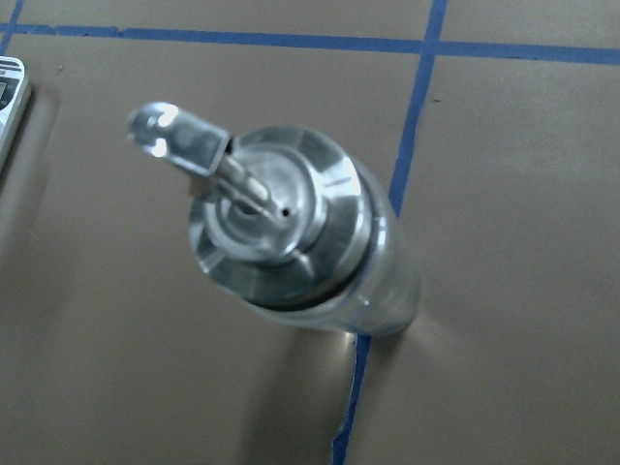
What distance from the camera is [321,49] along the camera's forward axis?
0.323 m

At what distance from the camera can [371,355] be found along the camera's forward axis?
267 mm

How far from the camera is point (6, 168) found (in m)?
0.378

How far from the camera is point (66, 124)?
0.374 m

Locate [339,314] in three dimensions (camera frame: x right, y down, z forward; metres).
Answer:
(0.009, 0.027, 0.145)

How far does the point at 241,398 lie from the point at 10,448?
18.4 cm

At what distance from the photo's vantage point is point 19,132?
38.3 cm

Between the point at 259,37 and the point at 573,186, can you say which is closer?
the point at 573,186

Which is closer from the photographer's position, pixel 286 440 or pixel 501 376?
pixel 501 376

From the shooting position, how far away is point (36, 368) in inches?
12.94

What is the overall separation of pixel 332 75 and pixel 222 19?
0.360 ft

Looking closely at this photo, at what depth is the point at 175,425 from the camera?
290 millimetres

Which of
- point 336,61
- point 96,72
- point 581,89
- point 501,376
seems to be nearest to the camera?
point 501,376

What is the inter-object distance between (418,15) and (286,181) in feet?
0.812

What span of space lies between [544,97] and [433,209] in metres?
0.096

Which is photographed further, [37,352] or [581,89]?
[37,352]

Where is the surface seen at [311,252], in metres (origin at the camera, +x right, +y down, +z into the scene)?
(0.000, 0.006, 0.119)

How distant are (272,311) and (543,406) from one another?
0.185 metres

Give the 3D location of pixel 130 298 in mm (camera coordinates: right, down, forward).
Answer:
(-130, 49, 321)

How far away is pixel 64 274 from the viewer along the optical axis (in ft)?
1.119

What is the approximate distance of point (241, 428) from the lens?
278mm

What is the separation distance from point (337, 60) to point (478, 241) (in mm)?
159

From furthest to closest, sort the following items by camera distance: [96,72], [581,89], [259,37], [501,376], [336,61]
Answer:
1. [96,72]
2. [259,37]
3. [336,61]
4. [581,89]
5. [501,376]
